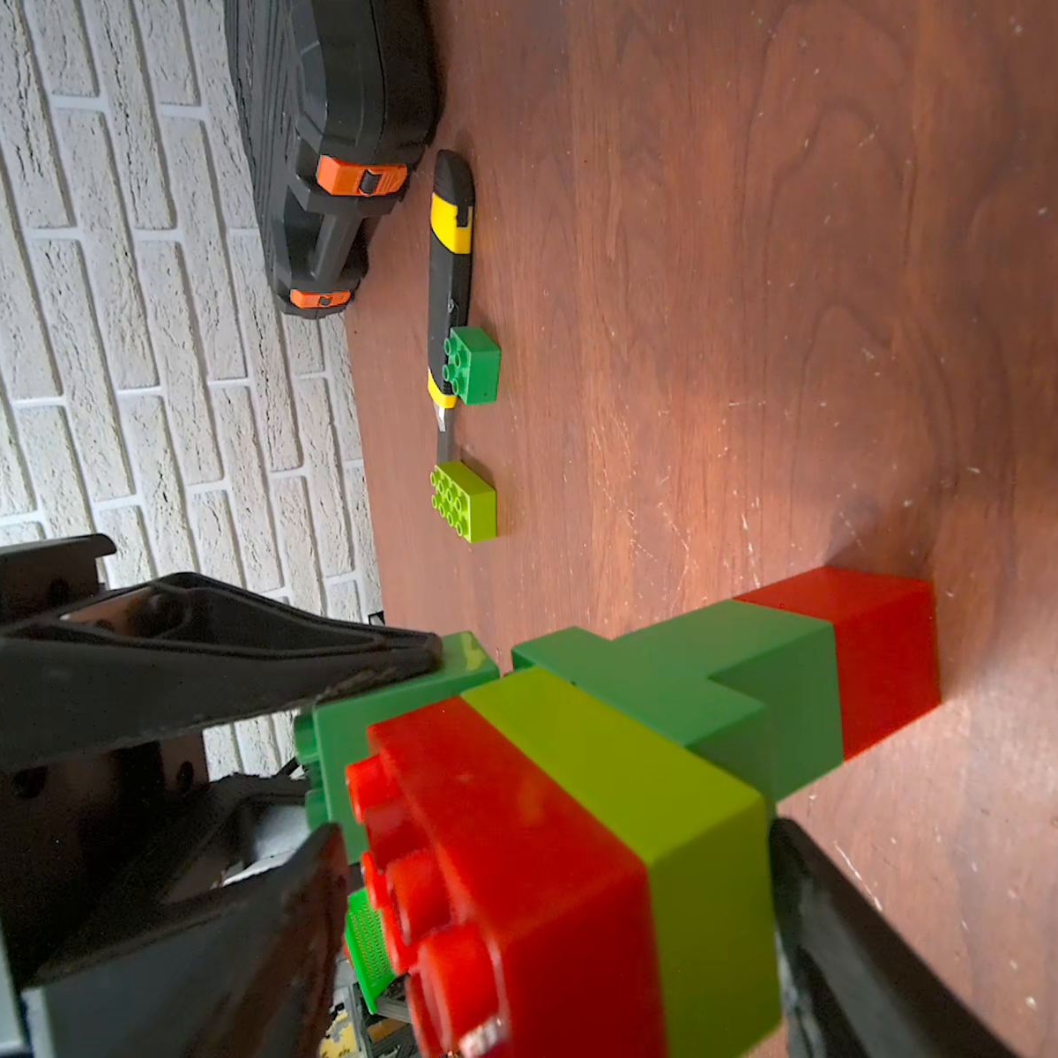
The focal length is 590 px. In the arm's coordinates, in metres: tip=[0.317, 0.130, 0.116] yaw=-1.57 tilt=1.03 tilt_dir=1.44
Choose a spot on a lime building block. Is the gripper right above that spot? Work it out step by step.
Lime building block: pixel (678, 809)
Going straight down, the gripper lands at: (828, 712)
Gap right in the image ≈ 0.017 m, after correcting for the viewing angle (in raw pixels, the point is left of the landing spot)
Gap up in the image ≈ 0.019 m, after correcting for the viewing angle (in raw pixels, the point is below the landing spot)
Image right, in the arm's axes = (cos(yaw), sin(yaw)) = (cos(-1.57), sin(-1.57)) = (0.001, -1.000)
Image up, in the arm's axes = (-sin(yaw), cos(yaw)) = (1.000, 0.001)
Move = gap right × image right + gap up × image up = 0.017 × (0.001, -1.000) + 0.019 × (1.000, 0.001) = (0.019, -0.017) m
Goal = tip + move = (0.317, 0.130) + (0.019, -0.017) = (0.336, 0.113) m
Length of the move = √(0.019² + (-0.017)²) = 0.025 m
Lined up (within 0.02 m)? 0.025 ≥ 0.02, so no
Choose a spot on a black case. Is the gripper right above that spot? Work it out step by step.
Black case: pixel (331, 63)
Going straight down, the gripper lands at: (828, 712)
Gap right in the image ≈ -0.314 m
Gap up in the image ≈ 0.181 m
Image right, in the arm's axes = (cos(yaw), sin(yaw)) = (cos(-1.57), sin(-1.57)) = (0.001, -1.000)
Image up, in the arm's axes = (-sin(yaw), cos(yaw)) = (1.000, 0.001)
Move = gap right × image right + gap up × image up = -0.314 × (0.001, -1.000) + 0.181 × (1.000, 0.001) = (0.181, 0.314) m
Goal = tip + move = (0.317, 0.130) + (0.181, 0.314) = (0.498, 0.444) m
Length of the move = √(0.181² + 0.314²) = 0.362 m
Lined up (within 0.02 m)? 0.362 ≥ 0.02, so no
